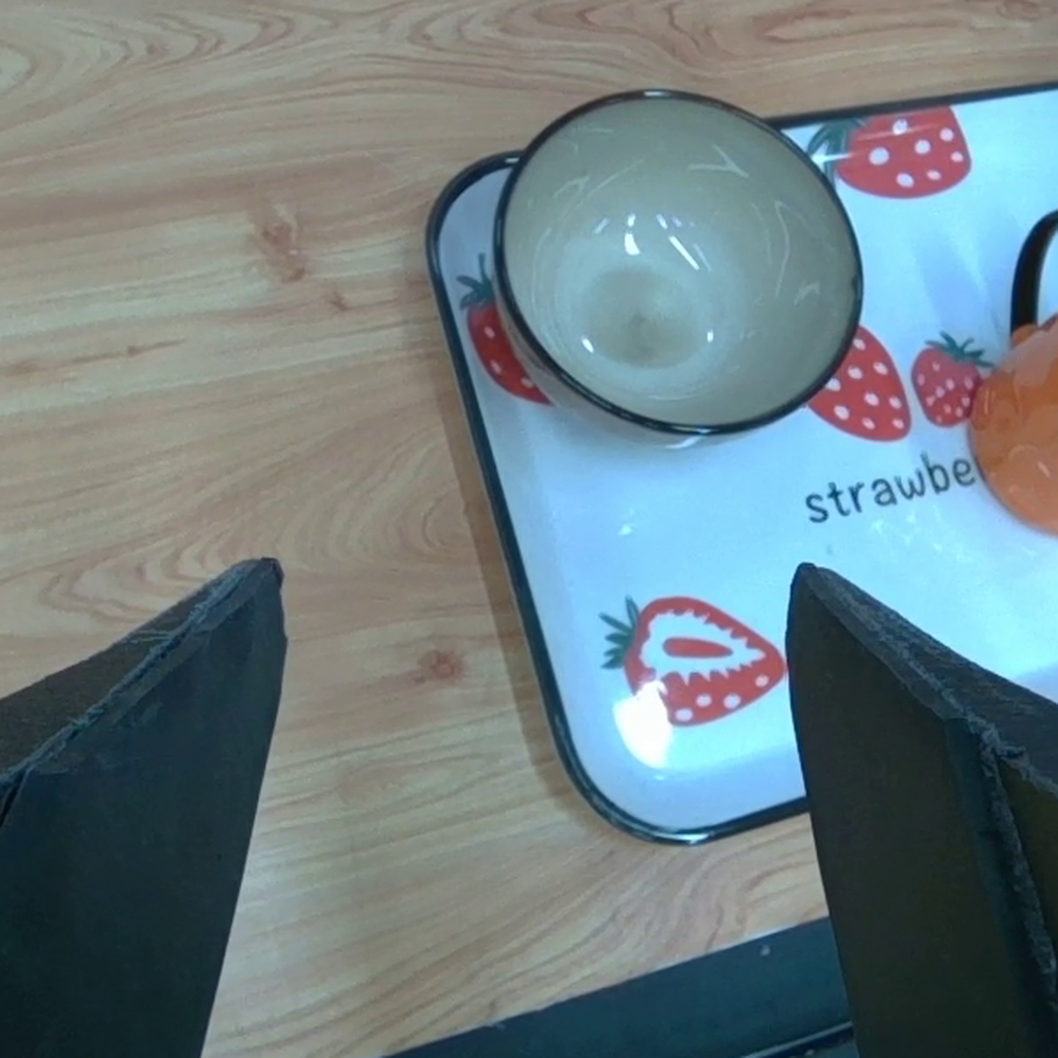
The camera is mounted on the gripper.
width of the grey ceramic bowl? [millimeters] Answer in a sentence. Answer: From the image, the width of the grey ceramic bowl is estimated at 129 millimeters.
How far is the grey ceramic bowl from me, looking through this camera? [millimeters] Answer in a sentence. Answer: Looking through the camera, the grey ceramic bowl is about 445 millimeters away.
